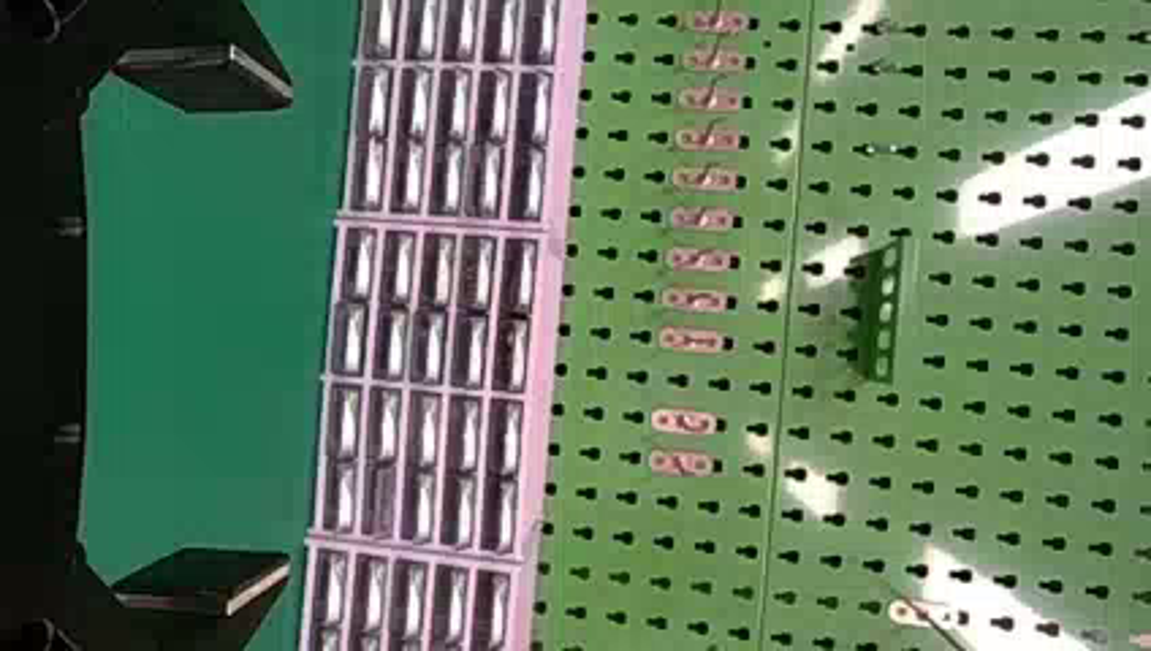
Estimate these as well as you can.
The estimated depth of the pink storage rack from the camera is 58.8 centimeters.
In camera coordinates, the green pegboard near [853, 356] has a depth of 71.2 centimeters.
